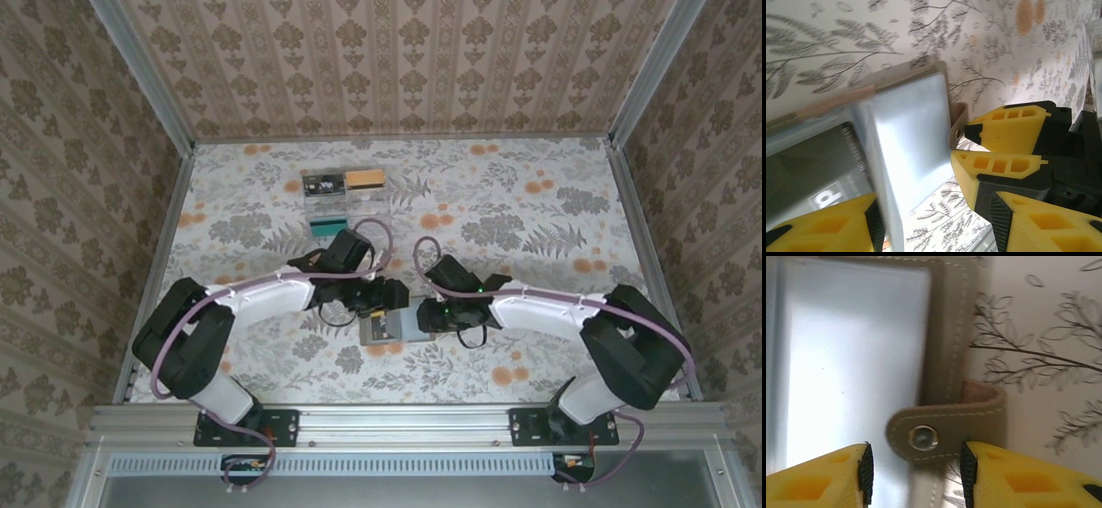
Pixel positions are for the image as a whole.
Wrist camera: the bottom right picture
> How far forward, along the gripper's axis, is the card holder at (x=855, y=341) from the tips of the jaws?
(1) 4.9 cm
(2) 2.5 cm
2
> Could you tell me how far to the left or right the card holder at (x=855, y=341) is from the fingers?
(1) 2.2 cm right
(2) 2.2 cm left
2
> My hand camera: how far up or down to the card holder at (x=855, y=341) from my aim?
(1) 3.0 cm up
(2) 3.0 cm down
1
